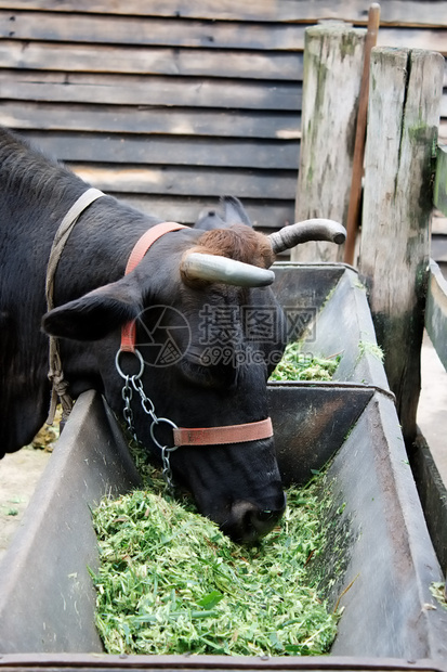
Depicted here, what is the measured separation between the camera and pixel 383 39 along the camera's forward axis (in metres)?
7.32

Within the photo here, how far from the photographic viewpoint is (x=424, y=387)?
6.64 m

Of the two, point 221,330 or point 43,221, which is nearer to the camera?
point 221,330

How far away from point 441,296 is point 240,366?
65.8 inches

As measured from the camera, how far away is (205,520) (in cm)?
281

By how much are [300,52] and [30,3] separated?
8.24ft

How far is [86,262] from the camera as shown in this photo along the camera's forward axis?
10.4 feet

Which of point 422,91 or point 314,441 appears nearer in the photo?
point 314,441

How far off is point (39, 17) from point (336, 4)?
2721 mm

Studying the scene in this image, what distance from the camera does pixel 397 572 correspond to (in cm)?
200

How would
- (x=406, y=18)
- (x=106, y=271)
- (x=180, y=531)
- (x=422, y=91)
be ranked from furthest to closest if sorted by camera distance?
(x=406, y=18)
(x=422, y=91)
(x=106, y=271)
(x=180, y=531)

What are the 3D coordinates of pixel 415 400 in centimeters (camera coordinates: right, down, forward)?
(111, 37, 462)

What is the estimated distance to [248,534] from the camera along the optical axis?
2.85m

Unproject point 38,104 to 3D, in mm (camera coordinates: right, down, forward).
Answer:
(-1759, -2196, 7566)

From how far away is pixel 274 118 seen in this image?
7488mm

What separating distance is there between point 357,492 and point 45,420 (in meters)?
1.49

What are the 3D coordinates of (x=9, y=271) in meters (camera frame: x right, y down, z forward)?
(-0.90, -0.27, 3.34)

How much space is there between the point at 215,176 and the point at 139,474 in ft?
16.4

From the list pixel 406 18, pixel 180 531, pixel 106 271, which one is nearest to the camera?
pixel 180 531

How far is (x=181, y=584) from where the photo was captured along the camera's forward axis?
237 cm

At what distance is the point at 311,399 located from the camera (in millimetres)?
3262

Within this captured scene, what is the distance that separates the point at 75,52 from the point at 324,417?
212 inches

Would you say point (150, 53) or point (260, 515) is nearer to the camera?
point (260, 515)
